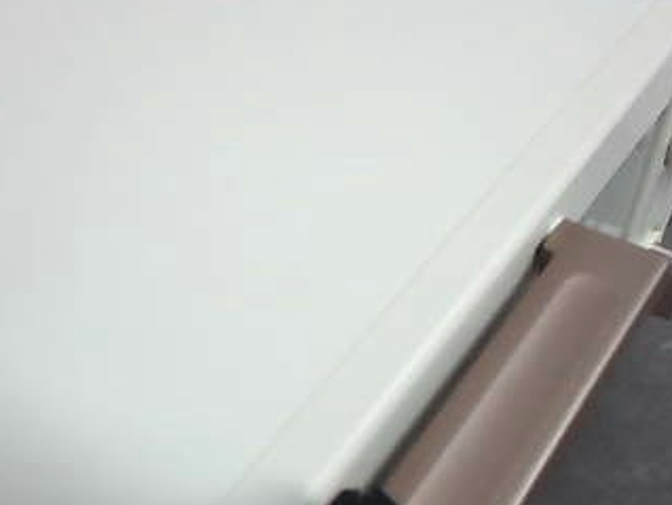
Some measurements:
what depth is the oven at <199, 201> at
Somewhere near 205 mm.
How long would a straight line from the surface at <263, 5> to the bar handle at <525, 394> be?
It's about 133 mm.
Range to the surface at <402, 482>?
It's about 171 mm away.
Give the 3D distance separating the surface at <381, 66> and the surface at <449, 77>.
Straight line: 17 mm.
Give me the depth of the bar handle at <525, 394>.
The camera is 186 mm from the bar handle at <525, 394>.
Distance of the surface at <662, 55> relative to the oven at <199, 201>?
Close to 127 mm.
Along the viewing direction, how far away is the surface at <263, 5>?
The depth is 262 mm.
